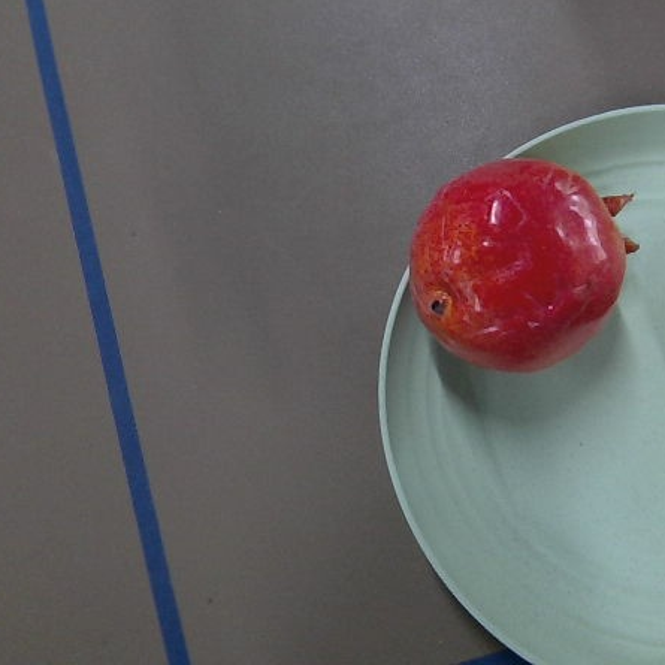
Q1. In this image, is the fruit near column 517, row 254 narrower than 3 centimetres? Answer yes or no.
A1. No.

